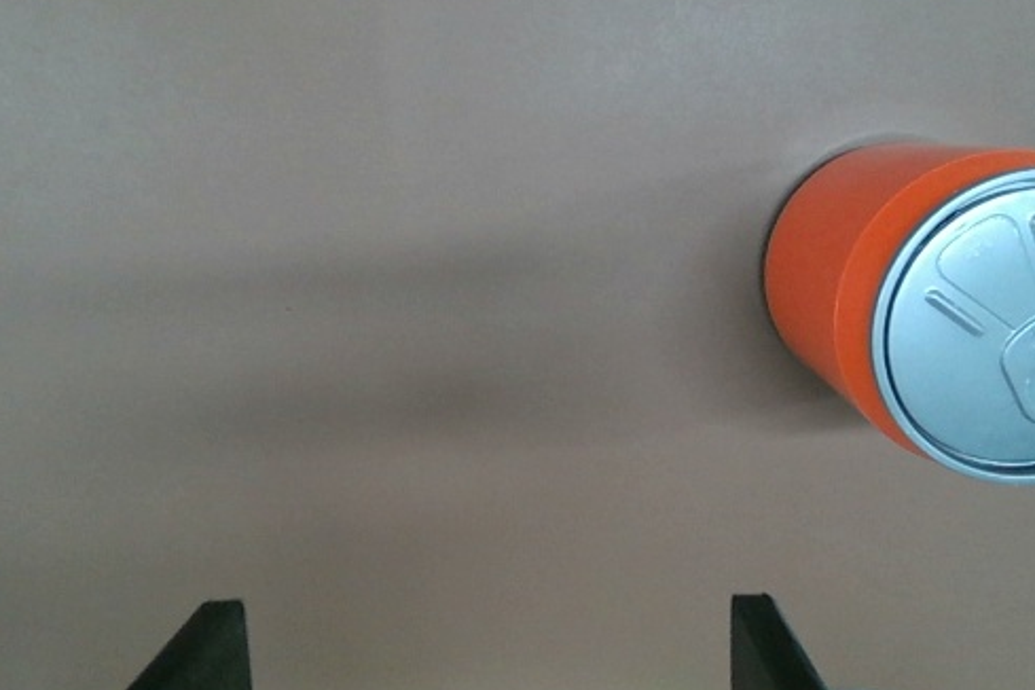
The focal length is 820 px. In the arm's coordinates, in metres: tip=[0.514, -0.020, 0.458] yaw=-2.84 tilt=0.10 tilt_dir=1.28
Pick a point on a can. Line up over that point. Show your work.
Can: pixel (983, 318)
Where the gripper would land: (560, 265)
Gap right in the image ≈ 0.220 m
Gap up in the image ≈ 0.003 m
Image right, in the arm's axes = (cos(yaw), sin(yaw)) = (cos(-2.84), sin(-2.84)) = (-0.955, -0.297)
Image up, in the arm's axes = (-sin(yaw), cos(yaw)) = (0.297, -0.955)
Move = gap right × image right + gap up × image up = 0.220 × (-0.955, -0.297) + 0.003 × (0.297, -0.955) = (-0.209, -0.068) m
Goal = tip + move = (0.514, -0.020) + (-0.209, -0.068) = (0.305, -0.088) m
Length of the move = √((-0.209)² + (-0.068)²) = 0.220 m
Already lined up (within 0.02 m)? 0.220 ≥ 0.02, so no
